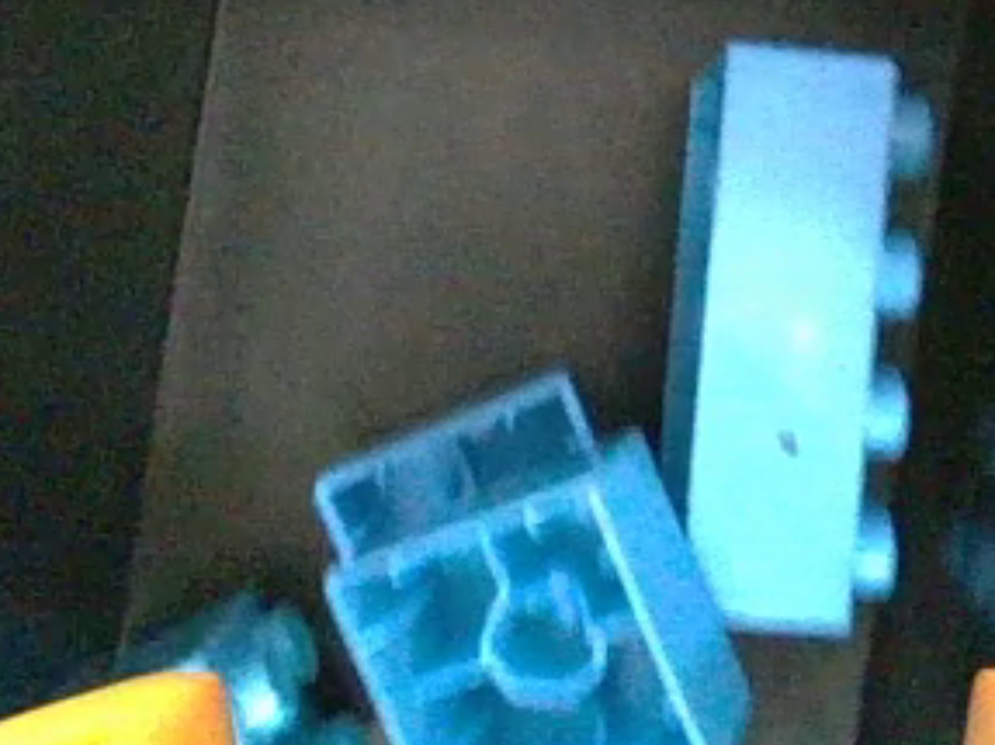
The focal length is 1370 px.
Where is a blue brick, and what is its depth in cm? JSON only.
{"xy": [781, 421], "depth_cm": 14.9}
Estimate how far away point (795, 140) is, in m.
0.150
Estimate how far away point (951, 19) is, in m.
0.183
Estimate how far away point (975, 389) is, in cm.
15.8
